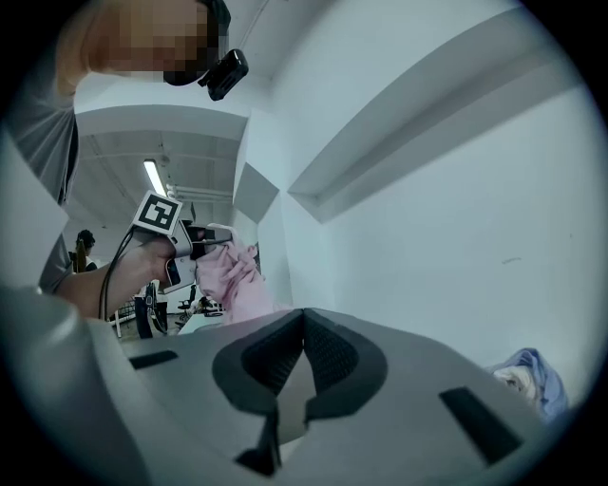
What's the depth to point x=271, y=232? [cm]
67.3 cm.
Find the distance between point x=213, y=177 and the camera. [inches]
93.6 in.
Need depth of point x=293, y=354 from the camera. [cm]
9.0 cm.
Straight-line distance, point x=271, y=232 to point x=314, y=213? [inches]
8.8 in.
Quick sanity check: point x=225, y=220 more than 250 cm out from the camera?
Yep.
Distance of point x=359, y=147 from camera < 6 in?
Nope.
